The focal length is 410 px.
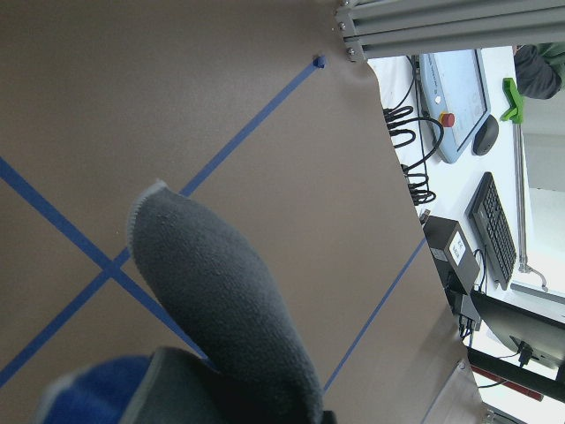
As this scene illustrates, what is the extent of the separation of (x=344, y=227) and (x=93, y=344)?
1.146ft

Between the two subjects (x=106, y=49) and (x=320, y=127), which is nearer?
(x=106, y=49)

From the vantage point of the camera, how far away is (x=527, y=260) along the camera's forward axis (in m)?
1.484

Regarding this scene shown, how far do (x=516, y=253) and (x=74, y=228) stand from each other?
1.424 m

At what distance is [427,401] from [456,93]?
2.210ft

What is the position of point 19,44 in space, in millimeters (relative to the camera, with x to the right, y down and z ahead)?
(-187, -121, 290)

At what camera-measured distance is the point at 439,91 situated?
832 millimetres

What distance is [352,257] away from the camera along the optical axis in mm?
609

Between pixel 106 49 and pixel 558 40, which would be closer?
pixel 106 49

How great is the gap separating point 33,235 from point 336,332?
1.437 ft

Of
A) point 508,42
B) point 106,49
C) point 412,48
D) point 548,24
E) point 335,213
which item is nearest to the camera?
point 106,49

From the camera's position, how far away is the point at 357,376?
2.242 feet

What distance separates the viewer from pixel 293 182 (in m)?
0.498

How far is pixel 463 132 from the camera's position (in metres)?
0.933

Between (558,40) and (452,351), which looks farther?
(452,351)

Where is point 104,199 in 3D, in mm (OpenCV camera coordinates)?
(-152, -13, 349)

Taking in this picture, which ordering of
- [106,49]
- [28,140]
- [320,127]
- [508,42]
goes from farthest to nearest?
[320,127] → [508,42] → [106,49] → [28,140]

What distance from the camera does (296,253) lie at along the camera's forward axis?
525 millimetres

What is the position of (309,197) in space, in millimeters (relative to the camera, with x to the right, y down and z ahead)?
(34, -22, 522)

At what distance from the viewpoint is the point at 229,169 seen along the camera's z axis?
1.412ft

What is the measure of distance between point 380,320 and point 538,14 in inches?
19.51

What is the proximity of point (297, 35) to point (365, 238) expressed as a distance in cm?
30.8

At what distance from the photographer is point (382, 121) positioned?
1.956 ft
